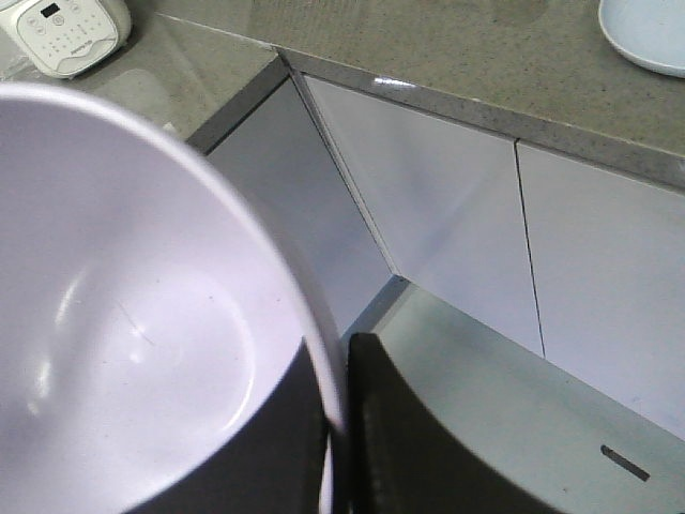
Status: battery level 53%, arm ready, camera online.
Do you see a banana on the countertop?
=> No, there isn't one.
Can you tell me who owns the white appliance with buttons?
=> I can't tell who owns it from what I can see.
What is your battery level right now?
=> My battery level is 53%.
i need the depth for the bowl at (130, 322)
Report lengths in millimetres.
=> It's roughly 161 mm from the lens.
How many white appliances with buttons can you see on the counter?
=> Just one.
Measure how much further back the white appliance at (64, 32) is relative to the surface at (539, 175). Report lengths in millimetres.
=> 313 mm, approximately.
